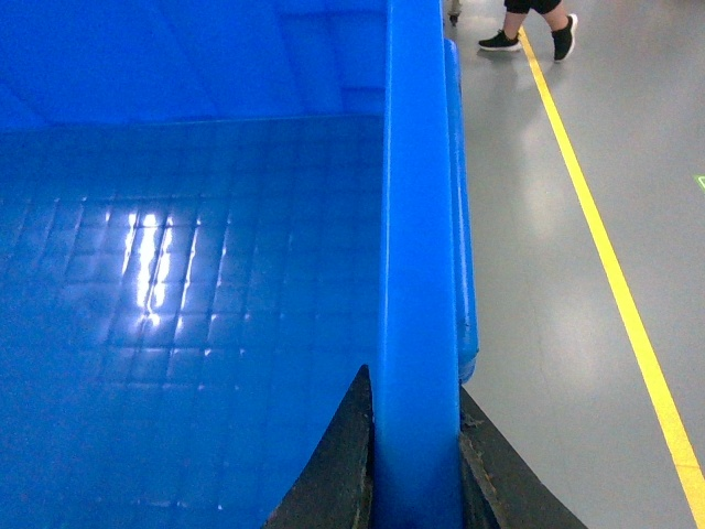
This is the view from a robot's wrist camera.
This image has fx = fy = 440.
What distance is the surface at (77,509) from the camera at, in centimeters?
Approximately 22.9 centimeters.
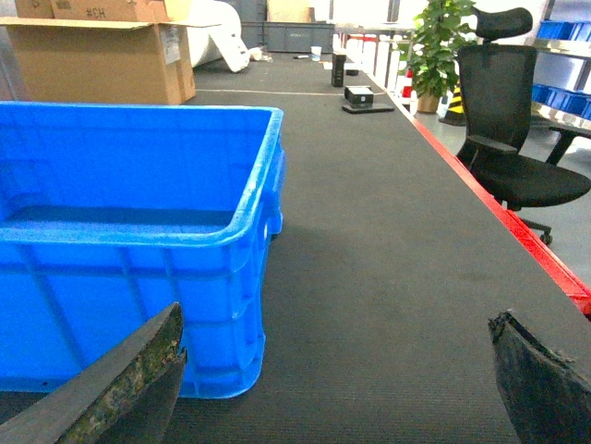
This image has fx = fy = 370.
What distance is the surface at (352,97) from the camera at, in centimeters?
Approximately 126.9 centimeters.
